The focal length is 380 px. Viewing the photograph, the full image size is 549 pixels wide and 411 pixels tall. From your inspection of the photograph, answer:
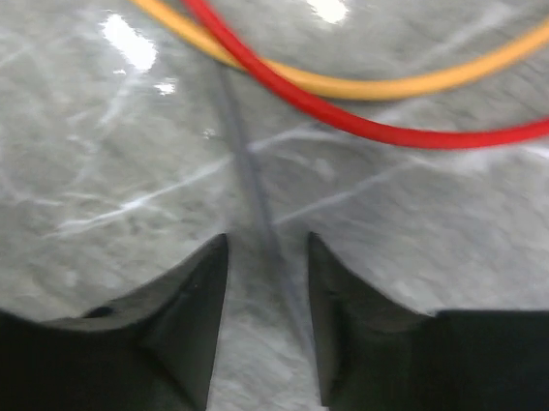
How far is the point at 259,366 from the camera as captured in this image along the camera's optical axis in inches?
6.95

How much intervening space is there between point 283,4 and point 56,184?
10.9cm

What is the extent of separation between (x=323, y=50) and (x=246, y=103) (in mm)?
32

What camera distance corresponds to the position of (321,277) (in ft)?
0.32

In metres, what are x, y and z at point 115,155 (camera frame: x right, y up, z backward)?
(-0.060, 0.019, -0.144)

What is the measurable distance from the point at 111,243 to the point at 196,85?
75mm

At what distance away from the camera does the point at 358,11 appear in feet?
0.39

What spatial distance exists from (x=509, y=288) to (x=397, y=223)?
5.5cm

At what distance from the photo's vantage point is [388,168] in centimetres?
13.8

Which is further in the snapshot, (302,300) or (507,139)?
(302,300)

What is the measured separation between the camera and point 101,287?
16.7cm

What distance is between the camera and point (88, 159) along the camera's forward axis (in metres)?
0.14

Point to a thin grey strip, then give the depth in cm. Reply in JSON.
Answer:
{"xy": [251, 190], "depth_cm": 14.5}

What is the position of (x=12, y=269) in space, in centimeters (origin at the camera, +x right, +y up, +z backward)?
(-11.4, -2.8, -16.7)

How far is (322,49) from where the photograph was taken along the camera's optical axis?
0.12 m

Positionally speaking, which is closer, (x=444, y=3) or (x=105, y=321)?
(x=105, y=321)

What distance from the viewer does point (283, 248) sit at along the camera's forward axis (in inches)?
6.02

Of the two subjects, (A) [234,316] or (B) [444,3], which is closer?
(B) [444,3]
